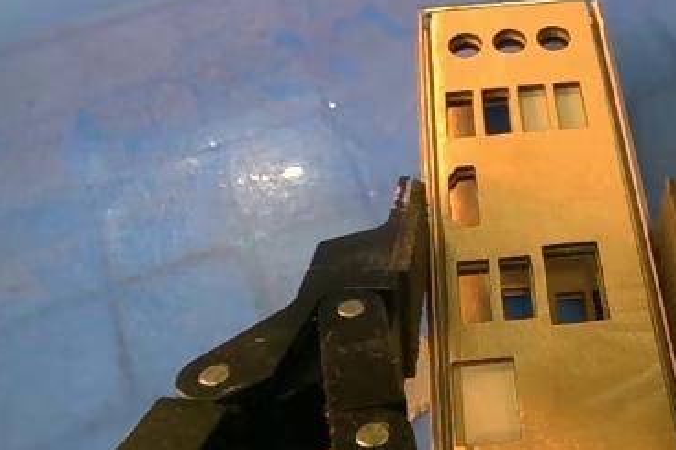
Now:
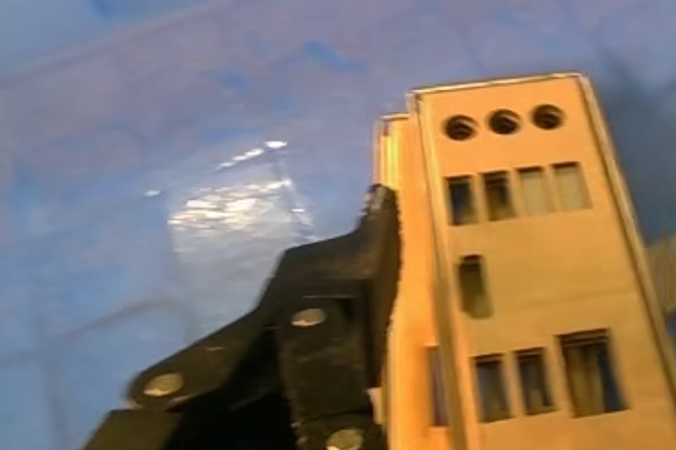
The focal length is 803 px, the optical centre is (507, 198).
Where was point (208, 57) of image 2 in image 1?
[266, 17]
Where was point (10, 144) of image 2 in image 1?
[70, 92]
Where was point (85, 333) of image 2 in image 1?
[148, 276]
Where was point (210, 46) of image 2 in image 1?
[268, 6]
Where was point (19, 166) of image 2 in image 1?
[80, 114]
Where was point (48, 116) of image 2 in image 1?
[108, 67]
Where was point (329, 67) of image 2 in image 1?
[387, 31]
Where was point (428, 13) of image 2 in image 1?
out of view
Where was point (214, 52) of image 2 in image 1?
[271, 12]
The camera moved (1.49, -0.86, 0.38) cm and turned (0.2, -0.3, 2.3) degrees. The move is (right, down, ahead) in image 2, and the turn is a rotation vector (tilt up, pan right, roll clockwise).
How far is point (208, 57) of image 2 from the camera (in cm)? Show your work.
Match in image 1: (266, 17)
Lens distortion: small
With the camera's turn undone = (266, 17) rotated by (-0.2, 0.3, -2.3) degrees = (264, 30)
Parallax in x = 264 - 208 = 56 px
Pixels from centre = 264 - 507 = -243 px
Depth = (focal length * move right - pixels from centre * move ahead) / parallax = (803 * 1.49 - (-243) * 0.38) / 56 = (1196.47 - (-92.34)) / 56 = 1288.81 / 56 = 23.0 cm
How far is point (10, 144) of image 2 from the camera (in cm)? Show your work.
Match in image 1: (70, 92)
Lens distortion: small
With the camera's turn undone = (70, 92) rotated by (-0.2, 0.3, -2.3) degrees = (72, 113)
Parallax in x = 72 - 10 = 62 px
Pixels from centre = 72 - 507 = -435 px
Depth = (focal length * move right - pixels from centre * move ahead) / parallax = (803 * 1.49 - (-435) * 0.38) / 62 = (1196.47 - (-165.3)) / 62 = 1361.77 / 62 = 22.0 cm
